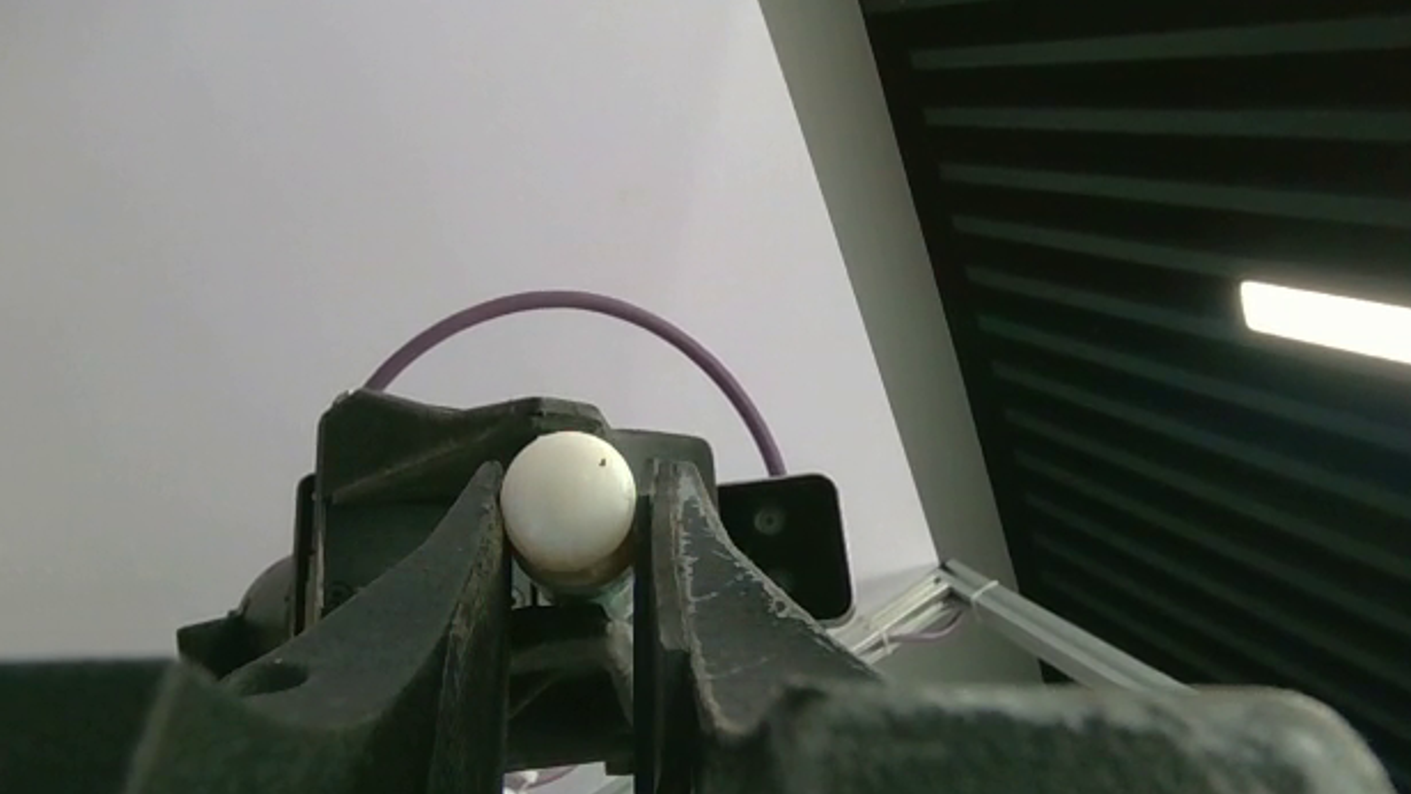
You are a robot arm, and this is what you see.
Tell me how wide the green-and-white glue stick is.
1.6 centimetres
